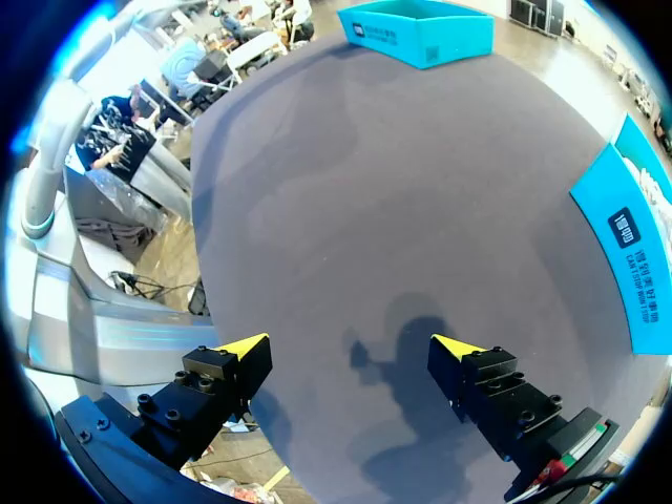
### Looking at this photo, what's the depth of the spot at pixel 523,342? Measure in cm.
20.3cm

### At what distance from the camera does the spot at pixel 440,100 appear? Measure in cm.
32.0cm

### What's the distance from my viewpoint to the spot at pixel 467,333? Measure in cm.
23.0cm

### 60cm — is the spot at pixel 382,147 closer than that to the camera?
Yep

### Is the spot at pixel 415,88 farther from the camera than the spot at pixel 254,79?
Nope

